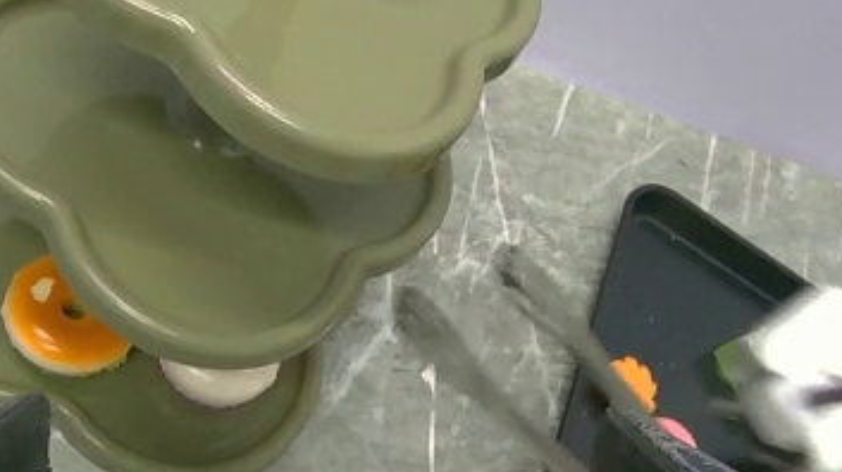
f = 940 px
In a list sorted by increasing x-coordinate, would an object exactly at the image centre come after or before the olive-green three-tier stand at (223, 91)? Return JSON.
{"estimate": "after"}
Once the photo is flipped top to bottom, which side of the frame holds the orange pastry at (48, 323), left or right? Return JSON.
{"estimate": "left"}
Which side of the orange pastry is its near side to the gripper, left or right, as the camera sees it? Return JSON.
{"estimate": "right"}
